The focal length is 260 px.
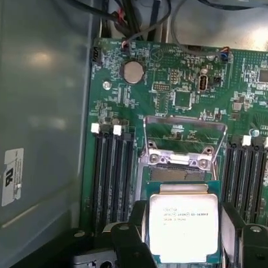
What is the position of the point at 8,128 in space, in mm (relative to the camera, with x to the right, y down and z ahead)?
(-65, -3, 139)

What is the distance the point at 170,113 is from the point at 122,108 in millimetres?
46

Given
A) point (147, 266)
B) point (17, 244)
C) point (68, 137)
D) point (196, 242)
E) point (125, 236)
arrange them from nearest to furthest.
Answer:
point (147, 266)
point (125, 236)
point (196, 242)
point (17, 244)
point (68, 137)

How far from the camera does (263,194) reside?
9.00 inches

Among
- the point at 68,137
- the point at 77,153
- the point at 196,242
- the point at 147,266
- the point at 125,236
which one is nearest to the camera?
the point at 147,266

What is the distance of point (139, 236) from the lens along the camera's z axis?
9.9 cm

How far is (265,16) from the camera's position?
0.23 m

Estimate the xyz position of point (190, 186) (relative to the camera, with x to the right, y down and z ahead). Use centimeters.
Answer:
(3.4, 3.1, 15.0)

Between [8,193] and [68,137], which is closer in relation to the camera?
[8,193]

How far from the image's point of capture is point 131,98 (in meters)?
0.24

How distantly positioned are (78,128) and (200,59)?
0.422 ft

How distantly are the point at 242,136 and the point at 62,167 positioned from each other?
0.16 meters

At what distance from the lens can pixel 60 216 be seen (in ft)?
0.72

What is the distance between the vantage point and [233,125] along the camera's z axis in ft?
0.75

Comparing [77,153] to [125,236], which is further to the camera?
[77,153]

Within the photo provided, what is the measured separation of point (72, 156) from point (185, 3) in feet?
0.59

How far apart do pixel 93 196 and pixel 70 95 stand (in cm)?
9.9

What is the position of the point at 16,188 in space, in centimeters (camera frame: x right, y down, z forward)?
(-6.7, 3.1, 15.2)

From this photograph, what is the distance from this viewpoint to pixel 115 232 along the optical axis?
0.10 metres

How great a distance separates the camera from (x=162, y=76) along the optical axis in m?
0.24

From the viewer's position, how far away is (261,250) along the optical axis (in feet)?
0.27

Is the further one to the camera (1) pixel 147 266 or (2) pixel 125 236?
(2) pixel 125 236

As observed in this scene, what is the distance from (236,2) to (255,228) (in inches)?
5.30
